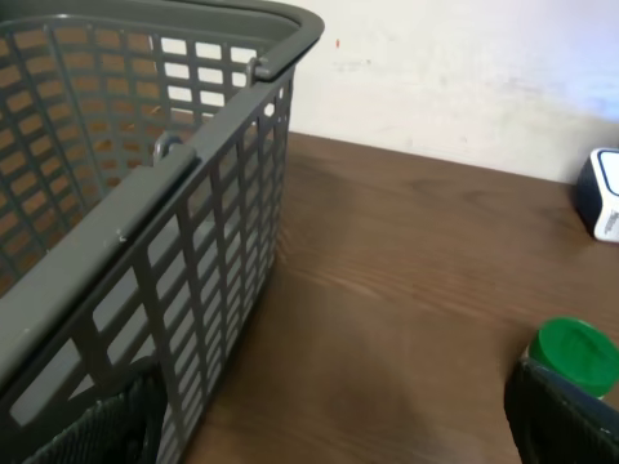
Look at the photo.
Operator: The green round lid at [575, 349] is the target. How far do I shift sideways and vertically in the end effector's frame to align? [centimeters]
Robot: right by 20.2 centimeters / down by 16.7 centimeters
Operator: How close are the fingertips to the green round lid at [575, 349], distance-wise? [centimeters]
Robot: 32.8 centimeters
